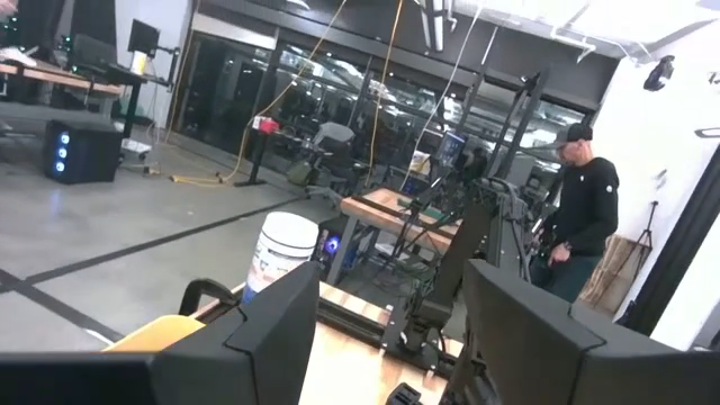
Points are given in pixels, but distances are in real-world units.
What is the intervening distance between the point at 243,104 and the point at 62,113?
7.104ft

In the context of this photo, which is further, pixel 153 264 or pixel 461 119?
pixel 461 119

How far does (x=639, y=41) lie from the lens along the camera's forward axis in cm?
397.8

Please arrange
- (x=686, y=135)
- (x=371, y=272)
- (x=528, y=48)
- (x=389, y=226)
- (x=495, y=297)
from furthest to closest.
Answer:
(x=528, y=48) > (x=686, y=135) > (x=371, y=272) > (x=389, y=226) > (x=495, y=297)

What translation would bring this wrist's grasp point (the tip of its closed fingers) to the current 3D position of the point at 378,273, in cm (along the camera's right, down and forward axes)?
(12.8, 55.9, 300.4)

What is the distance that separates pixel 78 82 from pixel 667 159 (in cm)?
598.9

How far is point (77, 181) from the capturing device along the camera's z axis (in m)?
3.160

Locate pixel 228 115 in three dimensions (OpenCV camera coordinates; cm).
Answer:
(-186.7, -127.1, 508.6)

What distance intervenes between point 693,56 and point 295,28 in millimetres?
4545

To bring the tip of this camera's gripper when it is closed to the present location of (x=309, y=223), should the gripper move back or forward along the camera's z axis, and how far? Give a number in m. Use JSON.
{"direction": "forward", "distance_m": 0.632}

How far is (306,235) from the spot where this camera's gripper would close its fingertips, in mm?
610

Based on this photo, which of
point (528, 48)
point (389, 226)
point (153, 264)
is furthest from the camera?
point (528, 48)

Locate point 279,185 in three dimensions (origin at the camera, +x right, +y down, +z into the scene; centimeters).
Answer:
(-119.9, -30.5, 528.9)

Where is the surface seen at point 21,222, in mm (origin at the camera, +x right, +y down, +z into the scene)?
(-2222, 105, 2353)

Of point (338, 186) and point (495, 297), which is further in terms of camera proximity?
point (338, 186)

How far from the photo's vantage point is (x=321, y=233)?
9.407ft

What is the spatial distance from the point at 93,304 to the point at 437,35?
3.912 metres

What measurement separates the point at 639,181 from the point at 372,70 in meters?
3.541

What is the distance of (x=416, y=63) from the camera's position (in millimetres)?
4707

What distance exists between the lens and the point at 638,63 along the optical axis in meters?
4.130

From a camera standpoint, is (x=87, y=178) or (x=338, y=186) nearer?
(x=87, y=178)

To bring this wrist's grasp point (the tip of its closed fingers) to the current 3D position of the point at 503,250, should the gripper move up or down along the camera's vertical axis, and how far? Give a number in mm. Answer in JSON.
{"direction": "down", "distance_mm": 44}

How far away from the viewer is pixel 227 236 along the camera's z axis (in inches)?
127.31

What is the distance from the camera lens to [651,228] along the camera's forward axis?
14.109 ft

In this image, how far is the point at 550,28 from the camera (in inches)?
169.23

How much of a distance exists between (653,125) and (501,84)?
1740 mm

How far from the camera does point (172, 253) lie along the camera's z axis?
8.663 feet
